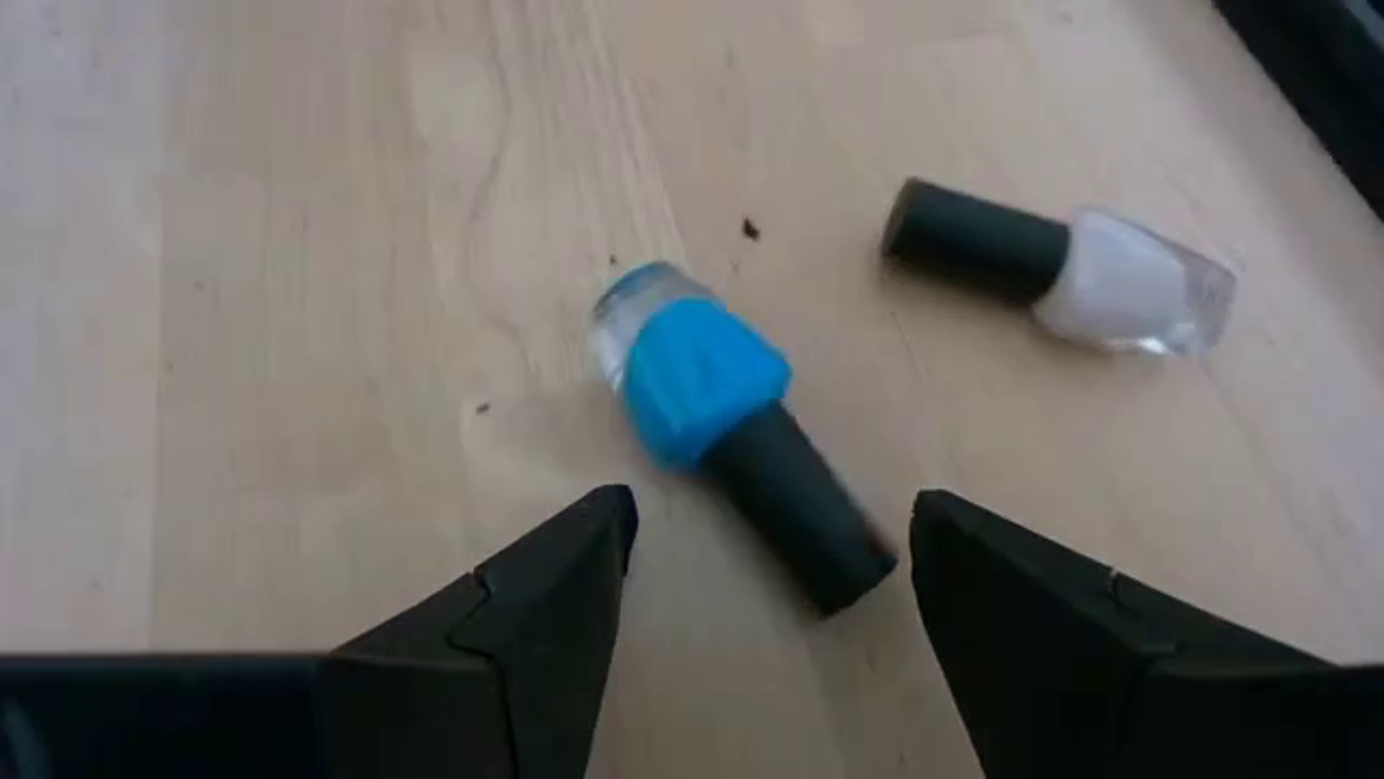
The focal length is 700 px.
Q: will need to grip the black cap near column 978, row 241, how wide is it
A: 0.7 inches.
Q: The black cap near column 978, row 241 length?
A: 1.3 inches.
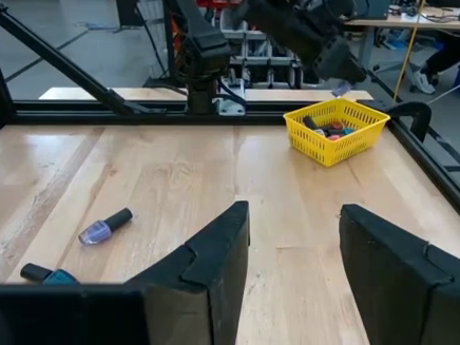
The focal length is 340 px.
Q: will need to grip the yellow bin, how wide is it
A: 6.8 inches.
